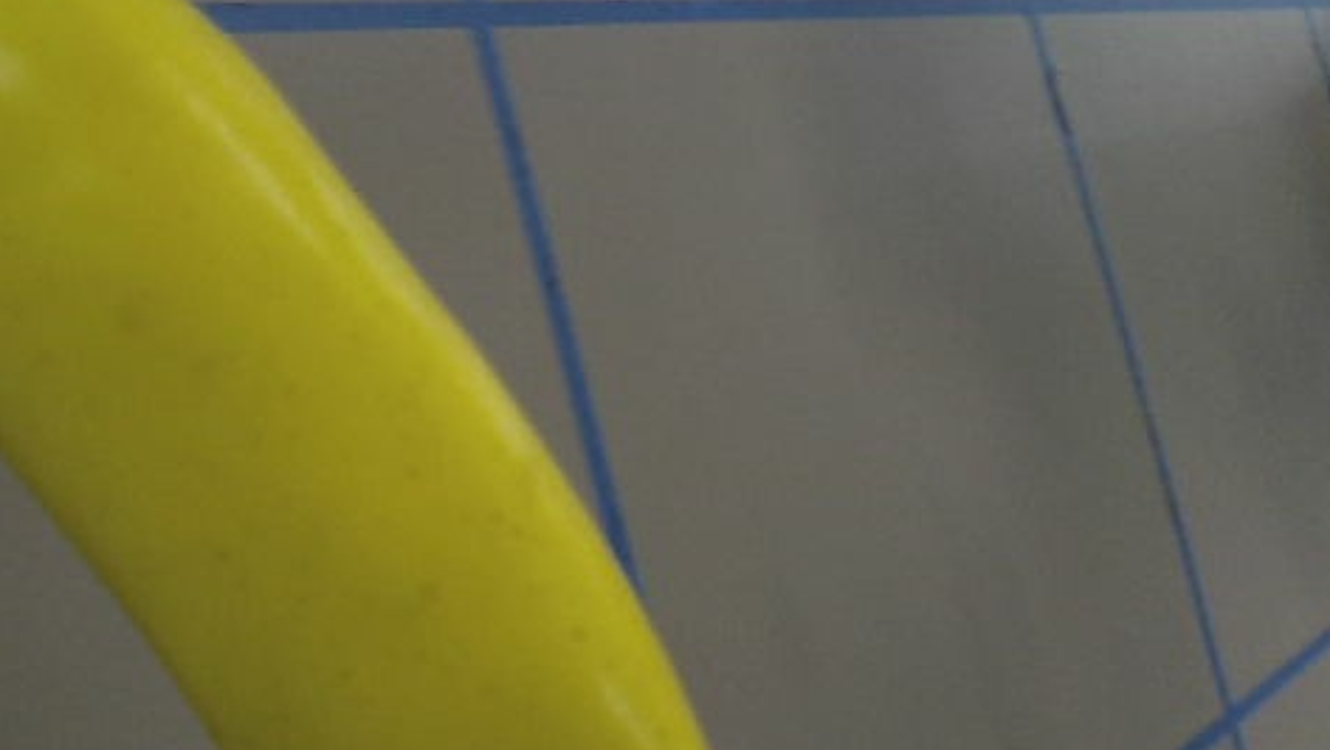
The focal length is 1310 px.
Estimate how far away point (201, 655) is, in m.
0.115
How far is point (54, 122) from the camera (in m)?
0.106
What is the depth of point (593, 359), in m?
0.482
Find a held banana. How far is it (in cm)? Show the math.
Pixel: (300, 500)
Edge pixels: (98, 573), (466, 332)
Size in the image = √((466 - 98)² + (573 - 332)²) = 440 px
Real size ≈ 4.0 cm
Distance from the camera = focal length × real size / size in the image = 1310 × 4.0 / 440 = 11.9 cm
